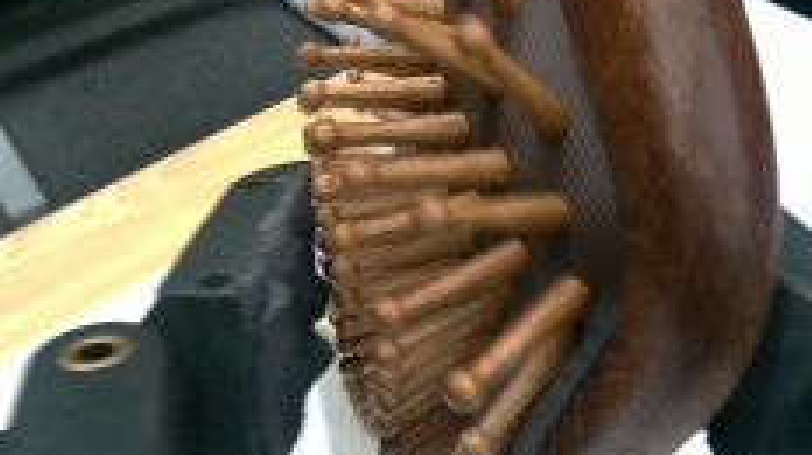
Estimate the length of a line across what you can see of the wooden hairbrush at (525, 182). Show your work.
Actual size ≈ 5.1 cm
Opposite edges: (316, 214), (770, 146)
Size in pixels = √((770 − 316)² + (214 − 146)²) = 459 px
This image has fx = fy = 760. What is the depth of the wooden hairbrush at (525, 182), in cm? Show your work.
Distance from the camera = focal length × actual size / size in pixels = 760 × 5.1 / 459 = 8.4 cm
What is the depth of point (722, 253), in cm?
7.3
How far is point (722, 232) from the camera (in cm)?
7.2
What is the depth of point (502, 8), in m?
0.088
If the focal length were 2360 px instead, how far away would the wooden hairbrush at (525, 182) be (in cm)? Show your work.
Distance from the camera = focal length × actual size / size in pixels = 2360 × 5.1 / 459 = 26.2 cm
